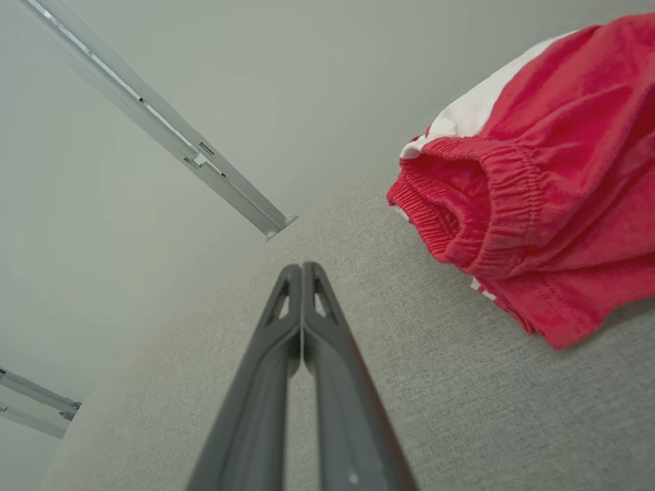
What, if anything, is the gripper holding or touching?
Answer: The gripper does not appear to be holding anything.
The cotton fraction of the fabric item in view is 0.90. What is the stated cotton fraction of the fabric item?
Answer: 0.90
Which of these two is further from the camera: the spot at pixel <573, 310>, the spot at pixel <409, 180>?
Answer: spot at pixel <409, 180>
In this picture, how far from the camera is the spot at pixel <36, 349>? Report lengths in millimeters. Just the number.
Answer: 979
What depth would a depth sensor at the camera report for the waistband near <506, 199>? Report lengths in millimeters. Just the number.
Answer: 150
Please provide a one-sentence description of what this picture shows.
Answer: A closed grey gripper points across a grey textured surface towards a crumpled red and white garment, with metal rails visible on the left.
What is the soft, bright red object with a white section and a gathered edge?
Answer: A piece of clothing
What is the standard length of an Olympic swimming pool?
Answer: 50 metres
